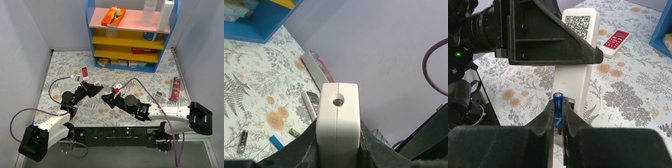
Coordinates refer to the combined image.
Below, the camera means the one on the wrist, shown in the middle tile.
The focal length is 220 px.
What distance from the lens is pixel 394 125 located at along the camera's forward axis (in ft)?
2.644

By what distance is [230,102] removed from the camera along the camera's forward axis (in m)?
0.393

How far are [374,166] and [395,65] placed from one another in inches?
28.65

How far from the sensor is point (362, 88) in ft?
2.670

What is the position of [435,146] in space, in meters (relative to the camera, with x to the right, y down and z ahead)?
(0.084, 0.053, 0.177)

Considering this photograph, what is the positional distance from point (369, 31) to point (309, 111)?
0.377 meters

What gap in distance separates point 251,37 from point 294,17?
31.2 cm

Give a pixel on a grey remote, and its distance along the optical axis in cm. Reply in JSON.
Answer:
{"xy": [310, 103], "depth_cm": 57.0}

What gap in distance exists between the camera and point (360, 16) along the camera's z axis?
0.765 m

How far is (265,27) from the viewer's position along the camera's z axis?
0.601 m

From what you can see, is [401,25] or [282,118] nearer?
[282,118]

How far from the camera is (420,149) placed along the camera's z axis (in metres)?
0.177

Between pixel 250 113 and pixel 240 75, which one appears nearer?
pixel 250 113

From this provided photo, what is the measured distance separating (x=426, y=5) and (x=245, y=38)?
1.820ft

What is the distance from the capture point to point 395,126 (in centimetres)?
80.6

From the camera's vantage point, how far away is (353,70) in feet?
2.660

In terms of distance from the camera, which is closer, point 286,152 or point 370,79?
point 286,152

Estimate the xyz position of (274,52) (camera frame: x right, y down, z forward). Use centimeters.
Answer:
(-17.8, -9.0, 63.2)
